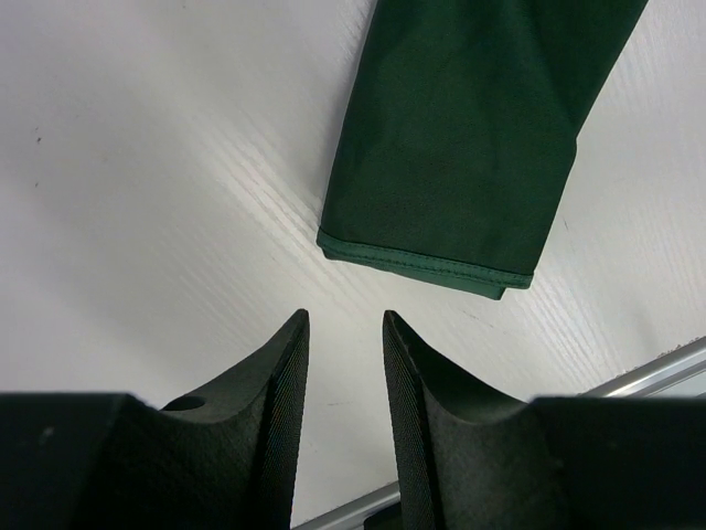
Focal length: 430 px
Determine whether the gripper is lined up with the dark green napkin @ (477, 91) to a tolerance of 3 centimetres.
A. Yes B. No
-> B
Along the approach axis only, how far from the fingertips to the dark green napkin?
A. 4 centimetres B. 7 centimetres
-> B
